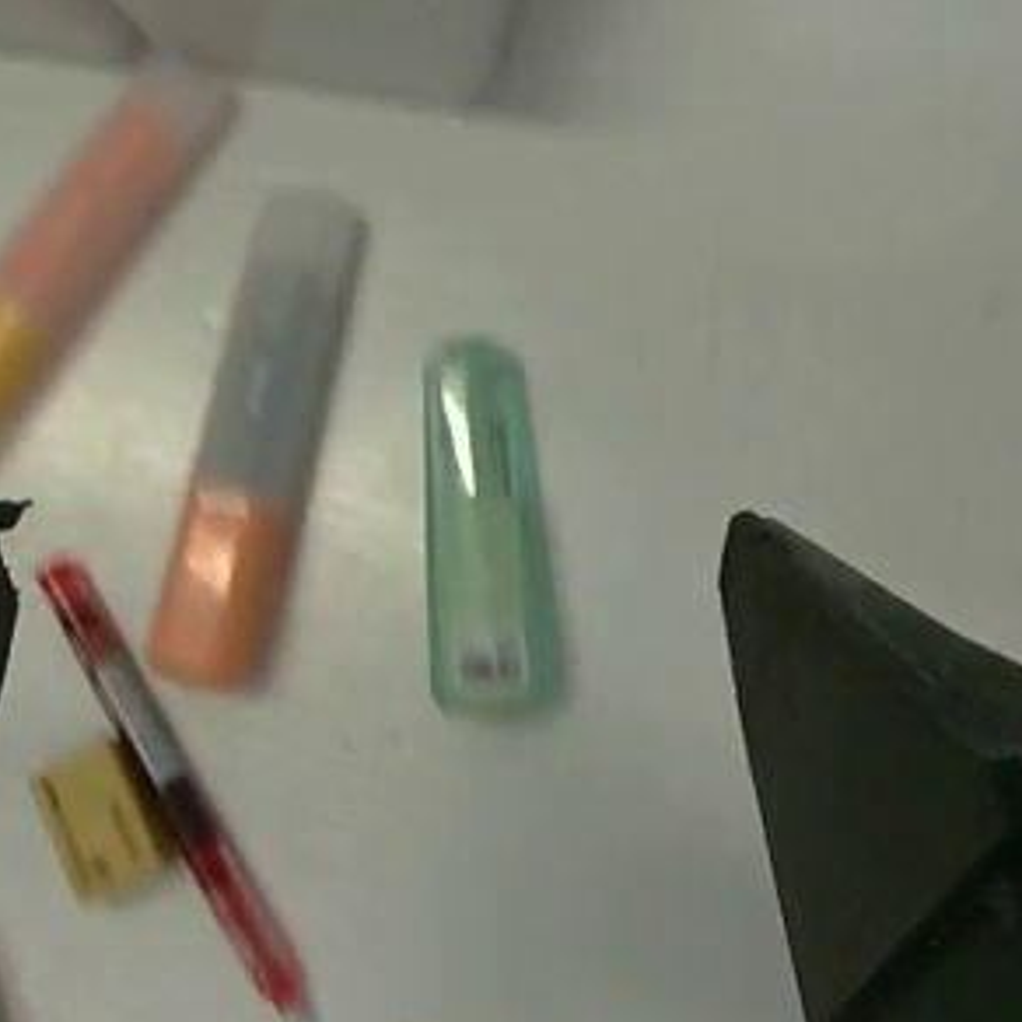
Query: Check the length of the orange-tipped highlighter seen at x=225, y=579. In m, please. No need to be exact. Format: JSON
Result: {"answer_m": 0.12}
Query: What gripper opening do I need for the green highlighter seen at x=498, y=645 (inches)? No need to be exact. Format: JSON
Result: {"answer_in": 1}
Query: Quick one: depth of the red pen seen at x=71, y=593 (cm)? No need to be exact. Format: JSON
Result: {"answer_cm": 33}
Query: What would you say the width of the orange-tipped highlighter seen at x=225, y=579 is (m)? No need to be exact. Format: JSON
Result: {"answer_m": 0.03}
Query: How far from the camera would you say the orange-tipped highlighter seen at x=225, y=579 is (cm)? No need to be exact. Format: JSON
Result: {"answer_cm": 31}
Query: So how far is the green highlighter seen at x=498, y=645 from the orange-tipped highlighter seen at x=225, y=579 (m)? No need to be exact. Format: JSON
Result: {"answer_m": 0.06}
